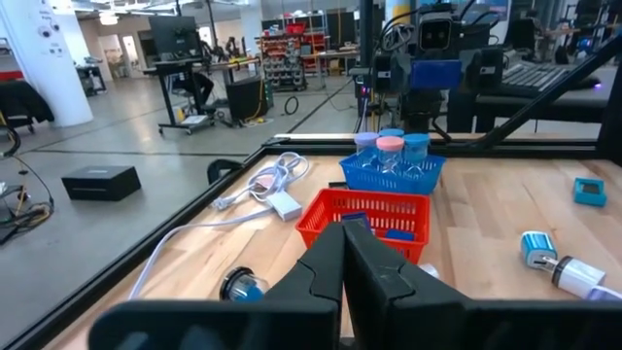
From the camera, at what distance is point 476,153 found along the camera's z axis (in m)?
0.679

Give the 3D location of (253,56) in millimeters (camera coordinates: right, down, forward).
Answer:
(-985, -1966, 5102)

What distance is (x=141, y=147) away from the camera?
160.21 inches

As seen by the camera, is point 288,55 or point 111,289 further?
point 288,55

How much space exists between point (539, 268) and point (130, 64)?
253.28 inches

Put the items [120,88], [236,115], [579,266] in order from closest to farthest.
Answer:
[579,266] < [236,115] < [120,88]

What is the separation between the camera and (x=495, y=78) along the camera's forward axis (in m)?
0.459

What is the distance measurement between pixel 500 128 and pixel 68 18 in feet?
20.473

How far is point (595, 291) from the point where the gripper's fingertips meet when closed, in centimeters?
32.2

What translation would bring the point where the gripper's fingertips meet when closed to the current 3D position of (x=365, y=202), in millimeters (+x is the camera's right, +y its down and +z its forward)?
(64, 16, 342)

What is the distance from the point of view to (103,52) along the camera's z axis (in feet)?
17.334

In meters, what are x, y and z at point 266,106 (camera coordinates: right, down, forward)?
(-0.744, -1.130, 4.983)

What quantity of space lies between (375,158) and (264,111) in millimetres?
4672

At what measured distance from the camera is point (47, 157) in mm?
3965

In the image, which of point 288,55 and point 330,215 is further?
point 288,55

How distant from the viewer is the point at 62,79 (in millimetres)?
4233

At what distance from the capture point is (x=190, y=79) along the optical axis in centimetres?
413.4

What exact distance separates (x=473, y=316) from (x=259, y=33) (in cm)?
553.4

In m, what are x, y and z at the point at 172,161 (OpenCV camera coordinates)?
(-1.587, -0.180, 3.526)

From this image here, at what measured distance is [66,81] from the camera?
4270 millimetres

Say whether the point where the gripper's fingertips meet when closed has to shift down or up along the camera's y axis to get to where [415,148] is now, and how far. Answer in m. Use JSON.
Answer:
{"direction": "up", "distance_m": 0.067}

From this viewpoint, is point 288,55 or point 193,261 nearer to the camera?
point 193,261

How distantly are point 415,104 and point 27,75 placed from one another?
5.350 meters

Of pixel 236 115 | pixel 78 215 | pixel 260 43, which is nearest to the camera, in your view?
pixel 78 215

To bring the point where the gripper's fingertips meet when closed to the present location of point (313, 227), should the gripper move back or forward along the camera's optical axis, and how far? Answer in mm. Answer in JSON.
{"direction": "forward", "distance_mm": 311}

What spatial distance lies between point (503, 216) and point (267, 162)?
0.492 meters

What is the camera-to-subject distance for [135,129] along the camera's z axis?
4784 millimetres
